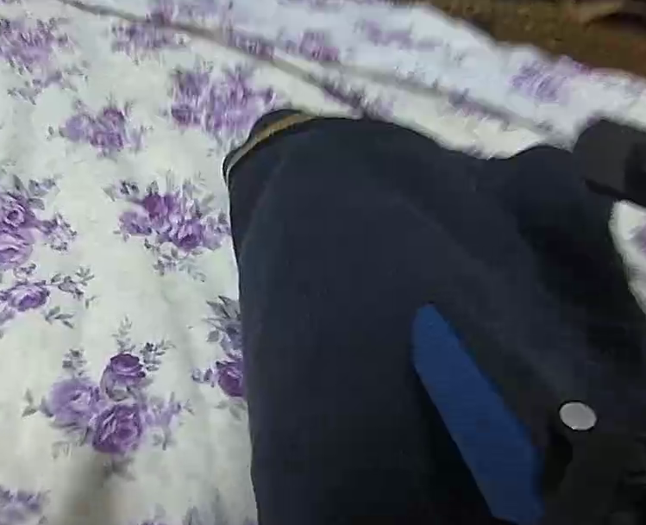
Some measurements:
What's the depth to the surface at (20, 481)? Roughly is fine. It's about 15 centimetres away.
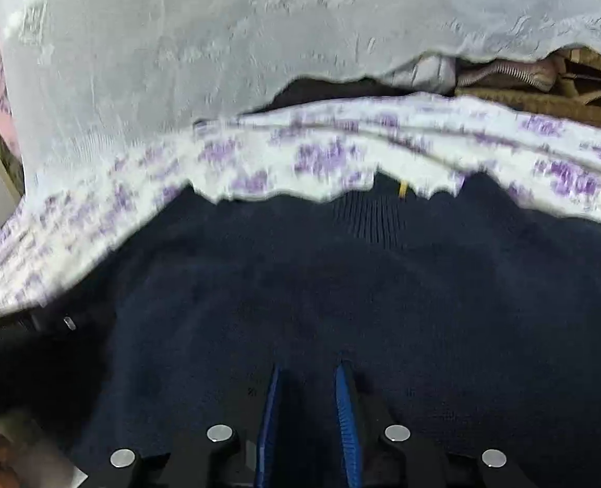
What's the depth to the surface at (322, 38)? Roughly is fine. It's about 44 centimetres away.
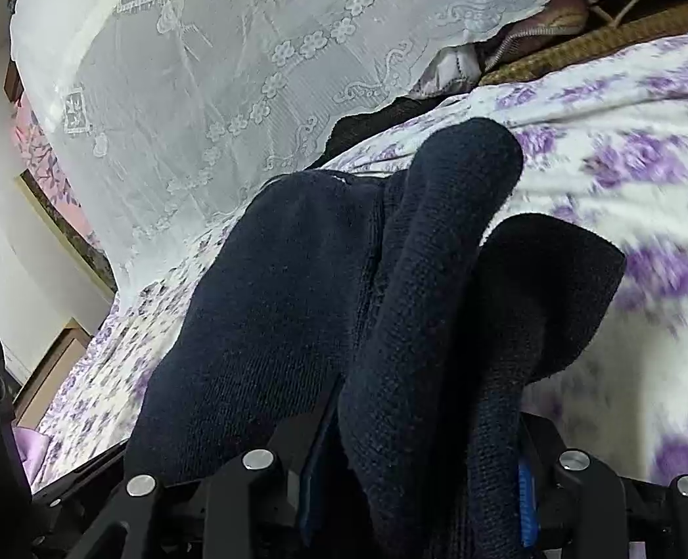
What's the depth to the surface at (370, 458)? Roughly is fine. It's about 8 centimetres away.
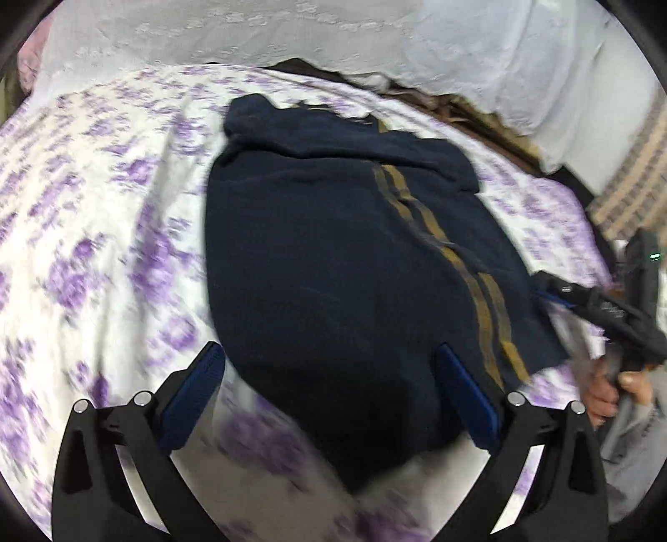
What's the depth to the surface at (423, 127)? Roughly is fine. It's about 42 centimetres away.
